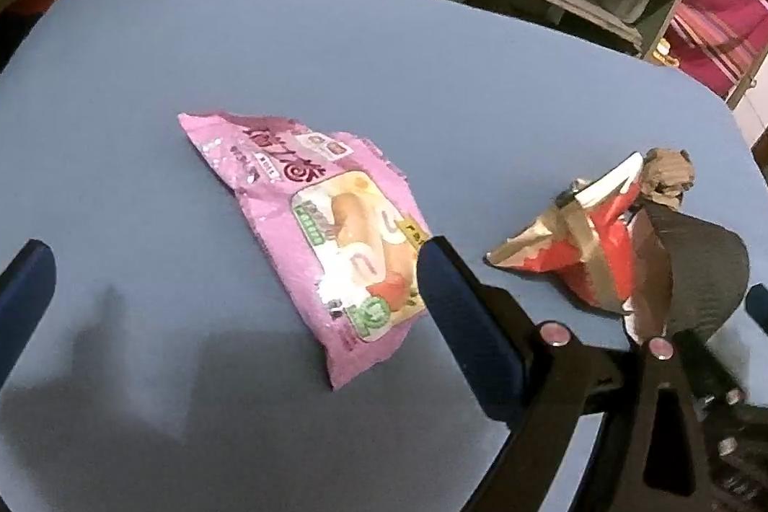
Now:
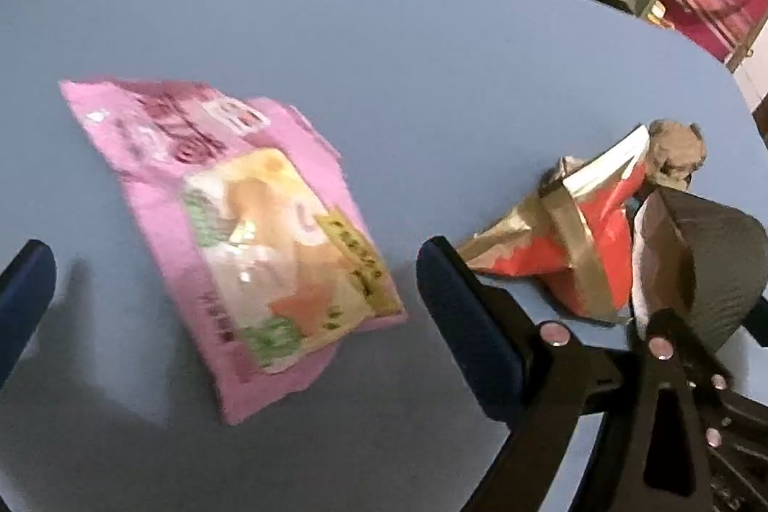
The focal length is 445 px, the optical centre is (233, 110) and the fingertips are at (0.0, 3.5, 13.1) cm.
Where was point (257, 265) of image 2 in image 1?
[357, 257]
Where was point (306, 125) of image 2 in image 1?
[379, 154]
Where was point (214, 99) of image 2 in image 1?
[303, 133]
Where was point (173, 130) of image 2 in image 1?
[279, 156]
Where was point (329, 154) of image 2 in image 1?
[399, 176]
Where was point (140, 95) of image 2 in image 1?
[245, 127]
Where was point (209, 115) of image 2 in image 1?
[303, 145]
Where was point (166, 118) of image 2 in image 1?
[271, 146]
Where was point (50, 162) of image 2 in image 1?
[165, 182]
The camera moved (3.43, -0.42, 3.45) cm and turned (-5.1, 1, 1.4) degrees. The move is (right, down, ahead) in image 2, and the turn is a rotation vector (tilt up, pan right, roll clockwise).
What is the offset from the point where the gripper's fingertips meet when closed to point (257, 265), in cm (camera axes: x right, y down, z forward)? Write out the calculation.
Same point in image 1: (357, 257)
Lens distortion: too large to triangulate
Estimated depth: about 11.2 cm
Right of the camera = (x - centre x) * depth / focal length = (257 - 233) * 11.2 / 445 = 0.6 cm
Down from the camera = (y - centre y) * depth / focal length = (265 - 110) * 11.2 / 445 = 3.9 cm
Offset = (right, down, depth) - fingertips = (0.6, 3.9, 11.2) - (0.0, 3.5, 13.1) = (0.6, 0.4, -1.9) cm
If I closed now, would that point be between the fingertips? yes
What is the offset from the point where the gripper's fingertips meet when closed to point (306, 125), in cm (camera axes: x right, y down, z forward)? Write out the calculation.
Same point in image 1: (379, 154)
Lens distortion: too large to triangulate
Estimated depth: about 14.9 cm
Right of the camera = (x - centre x) * depth / focal length = (306 - 233) * 14.9 / 445 = 2.4 cm
Down from the camera = (y - centre y) * depth / focal length = (125 - 110) * 14.9 / 445 = 0.5 cm
Offset = (right, down, depth) - fingertips = (2.4, 0.5, 14.9) - (0.0, 3.5, 13.1) = (2.4, -3.0, 1.8) cm
If I closed now, would that point be between the fingertips? no
